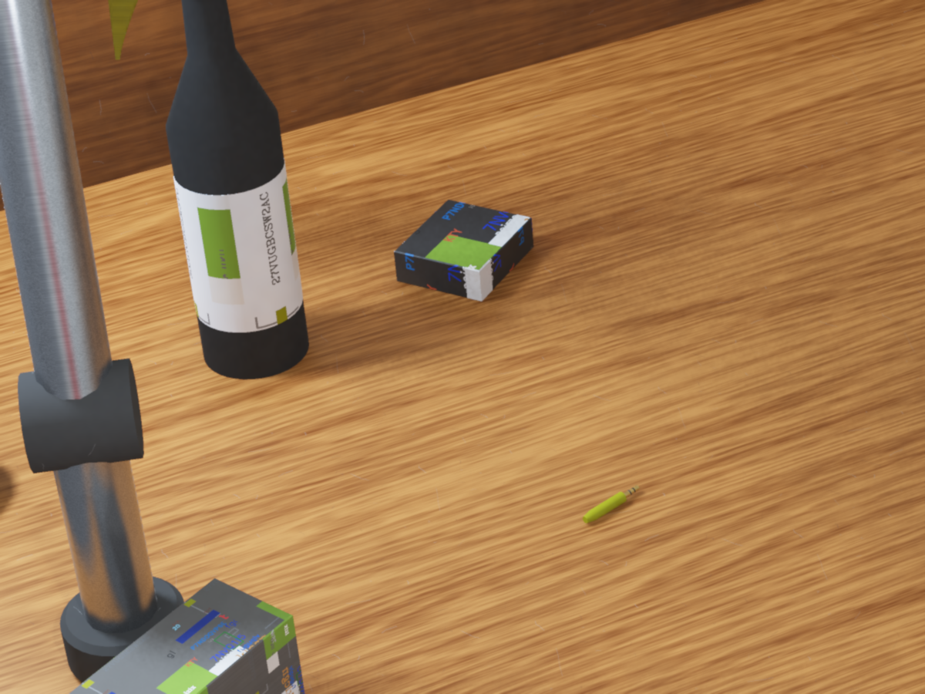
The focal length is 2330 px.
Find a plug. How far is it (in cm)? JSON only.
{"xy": [608, 505], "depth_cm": 148.1}
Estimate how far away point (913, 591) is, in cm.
140.0
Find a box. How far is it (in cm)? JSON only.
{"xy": [464, 250], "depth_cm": 171.1}
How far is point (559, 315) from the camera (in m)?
1.68
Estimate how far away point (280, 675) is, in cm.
132.2
